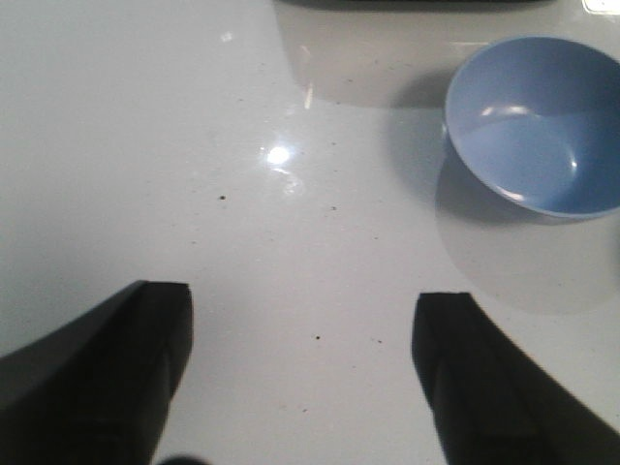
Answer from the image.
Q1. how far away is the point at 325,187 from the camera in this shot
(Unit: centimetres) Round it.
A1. About 34 cm

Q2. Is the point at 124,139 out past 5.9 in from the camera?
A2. Yep

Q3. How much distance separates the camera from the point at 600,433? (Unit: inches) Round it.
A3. About 3 in

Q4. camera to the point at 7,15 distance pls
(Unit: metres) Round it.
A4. About 0.40 m

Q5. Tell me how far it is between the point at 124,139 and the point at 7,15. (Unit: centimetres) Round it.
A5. About 17 cm

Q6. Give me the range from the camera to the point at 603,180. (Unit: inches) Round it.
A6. About 12 in

